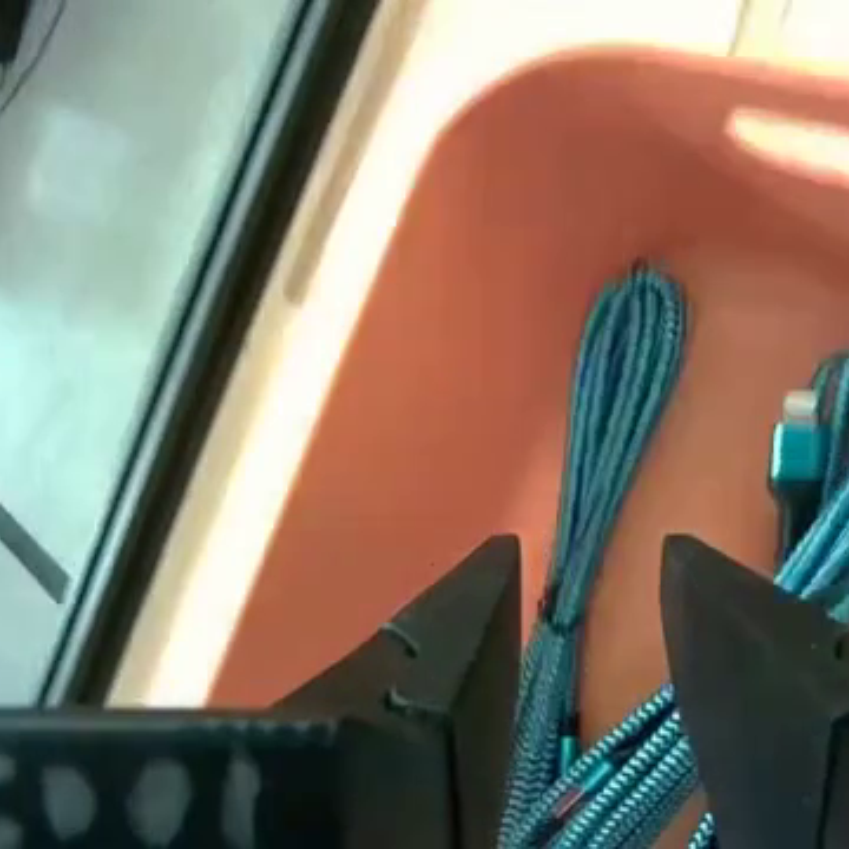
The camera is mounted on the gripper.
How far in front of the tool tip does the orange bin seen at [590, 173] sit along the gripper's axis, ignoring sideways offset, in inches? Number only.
3.0

